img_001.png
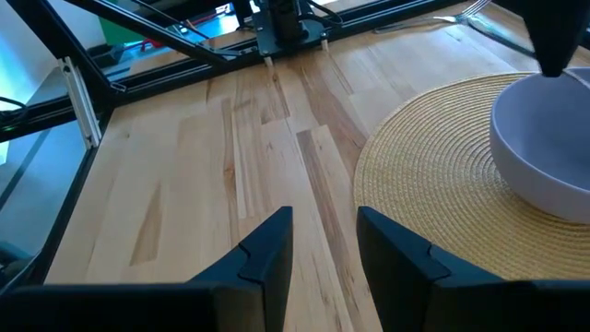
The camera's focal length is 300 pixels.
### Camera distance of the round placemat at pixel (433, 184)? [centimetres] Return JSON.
{"result_cm": 30.0}

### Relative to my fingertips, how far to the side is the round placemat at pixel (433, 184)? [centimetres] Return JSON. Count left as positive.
{"left_cm": -12.2}

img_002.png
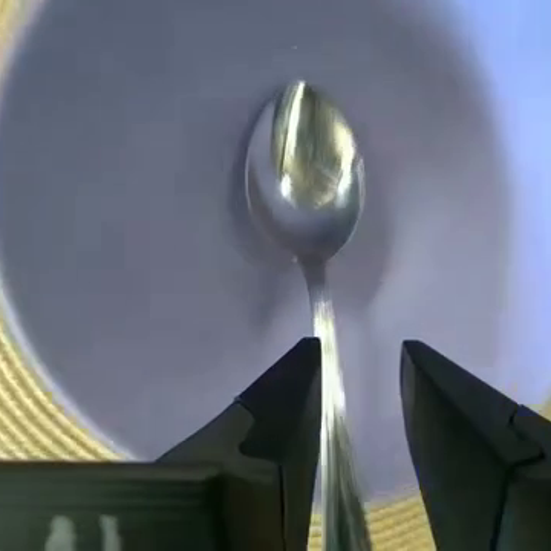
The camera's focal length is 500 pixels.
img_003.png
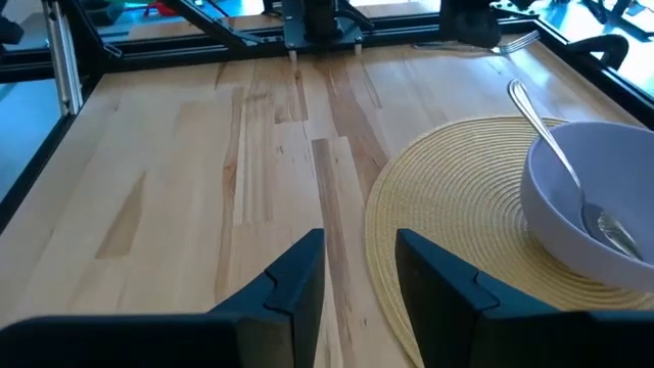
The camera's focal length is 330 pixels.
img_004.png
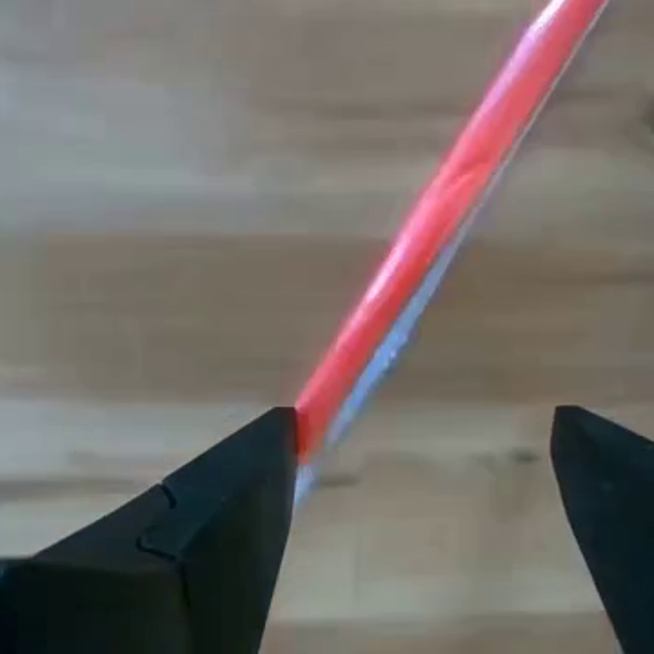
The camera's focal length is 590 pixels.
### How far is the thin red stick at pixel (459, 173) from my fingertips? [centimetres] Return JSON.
{"result_cm": 4.7}

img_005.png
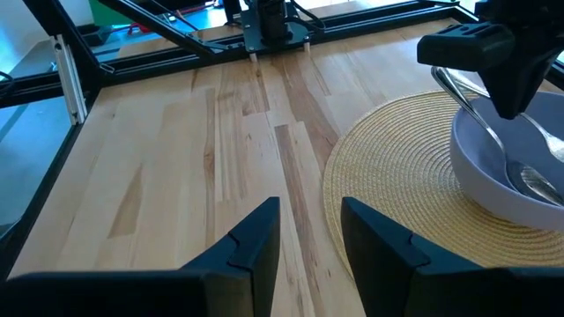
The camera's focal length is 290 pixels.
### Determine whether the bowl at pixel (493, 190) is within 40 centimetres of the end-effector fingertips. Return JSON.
{"result": true}

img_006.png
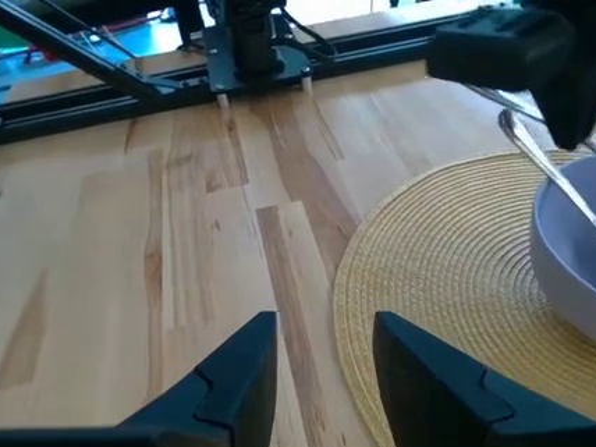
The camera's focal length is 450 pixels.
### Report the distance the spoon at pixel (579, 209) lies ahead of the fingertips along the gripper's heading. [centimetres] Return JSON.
{"result_cm": 18.1}

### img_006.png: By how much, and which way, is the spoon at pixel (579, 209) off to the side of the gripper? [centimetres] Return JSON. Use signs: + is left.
{"left_cm": -17.3}

